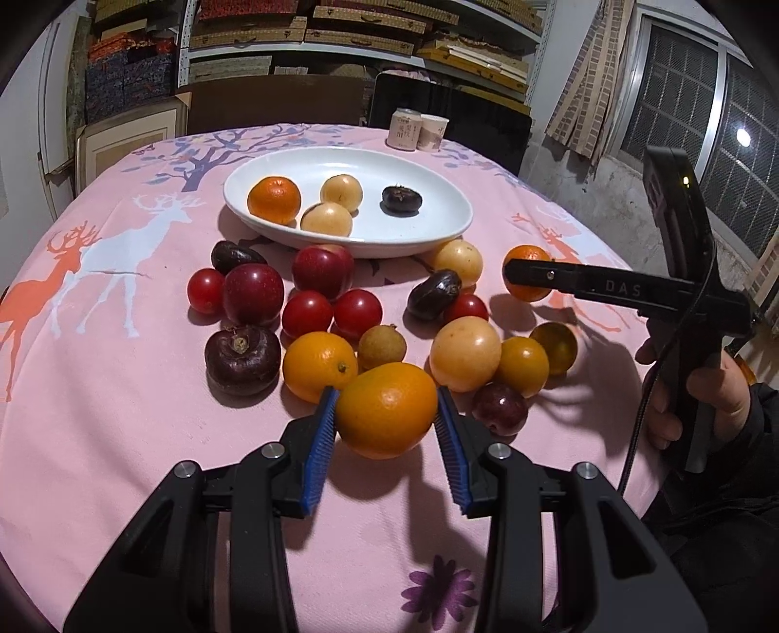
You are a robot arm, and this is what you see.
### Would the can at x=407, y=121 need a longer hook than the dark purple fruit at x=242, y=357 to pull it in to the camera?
yes

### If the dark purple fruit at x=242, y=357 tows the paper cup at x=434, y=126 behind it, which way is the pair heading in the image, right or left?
left

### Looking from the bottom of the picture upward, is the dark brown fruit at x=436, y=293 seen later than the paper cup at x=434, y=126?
no

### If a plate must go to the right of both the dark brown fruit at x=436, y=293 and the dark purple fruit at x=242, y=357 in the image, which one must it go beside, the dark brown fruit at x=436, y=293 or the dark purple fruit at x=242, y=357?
the dark brown fruit

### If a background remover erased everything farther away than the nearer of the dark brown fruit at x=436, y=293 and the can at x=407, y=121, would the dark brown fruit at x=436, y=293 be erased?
no

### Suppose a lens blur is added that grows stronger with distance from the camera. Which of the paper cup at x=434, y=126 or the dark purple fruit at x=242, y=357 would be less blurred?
the dark purple fruit

